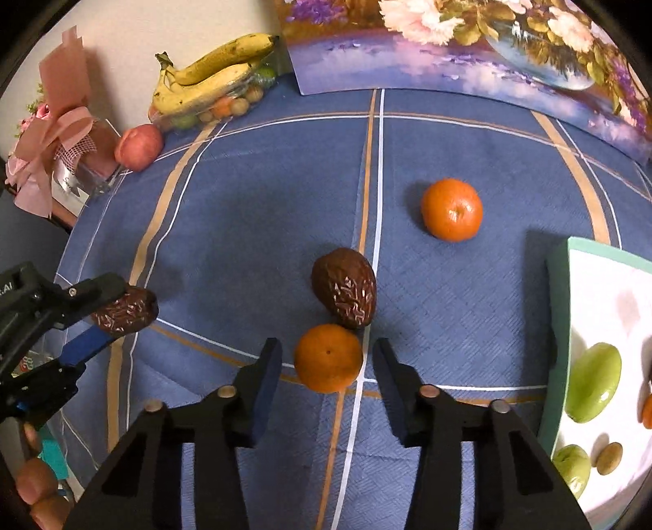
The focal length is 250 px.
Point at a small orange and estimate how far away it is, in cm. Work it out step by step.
Position in the image: (329, 352)
Edge pixels: (294, 358), (362, 358)
Size in the image = 362 - 294 = 68 px
Real size ≈ 3.3 cm
Distance from the camera = focal length * real size / size in the image = 250 * 3.3 / 68 = 12.1 cm
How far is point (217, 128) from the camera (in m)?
0.264
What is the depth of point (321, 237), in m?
0.165
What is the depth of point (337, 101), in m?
0.223
